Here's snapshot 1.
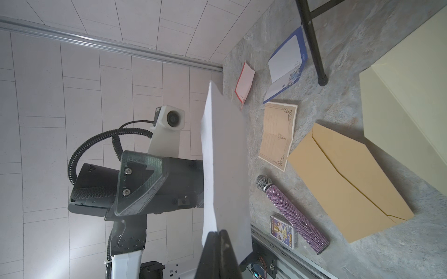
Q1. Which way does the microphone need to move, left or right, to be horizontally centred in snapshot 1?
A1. left

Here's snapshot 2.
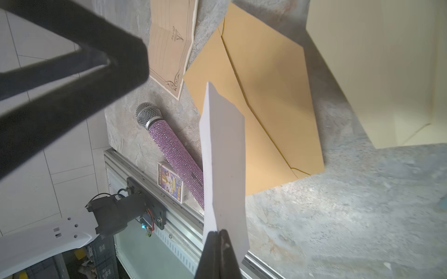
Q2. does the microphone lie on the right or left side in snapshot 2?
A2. left

